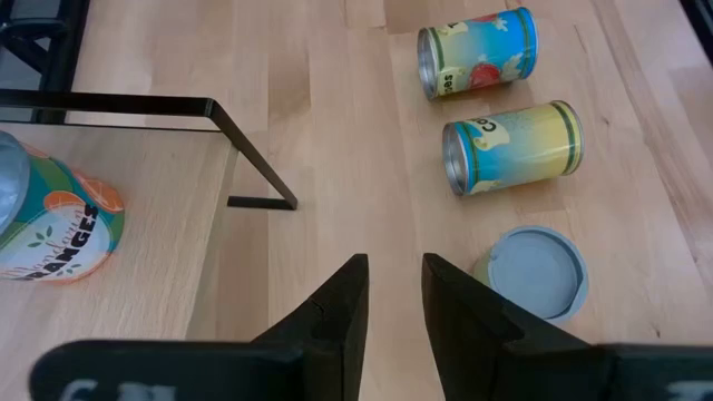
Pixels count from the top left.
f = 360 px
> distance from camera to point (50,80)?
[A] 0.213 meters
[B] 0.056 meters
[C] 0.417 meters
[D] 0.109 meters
C
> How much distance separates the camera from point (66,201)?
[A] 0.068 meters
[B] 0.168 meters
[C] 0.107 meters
B
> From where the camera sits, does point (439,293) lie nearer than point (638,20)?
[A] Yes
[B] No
A
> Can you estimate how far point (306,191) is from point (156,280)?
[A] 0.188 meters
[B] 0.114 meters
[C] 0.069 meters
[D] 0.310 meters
A
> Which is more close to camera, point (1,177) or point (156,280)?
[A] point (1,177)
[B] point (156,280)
A
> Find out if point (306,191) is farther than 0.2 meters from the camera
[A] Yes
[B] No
A
